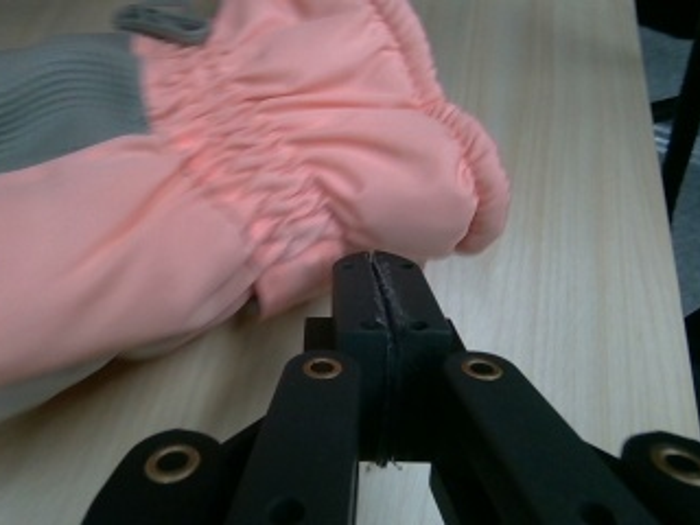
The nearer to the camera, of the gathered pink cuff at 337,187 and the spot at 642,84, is the gathered pink cuff at 337,187.
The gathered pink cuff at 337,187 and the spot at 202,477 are 65 mm apart.
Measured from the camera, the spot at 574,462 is 53 mm away.
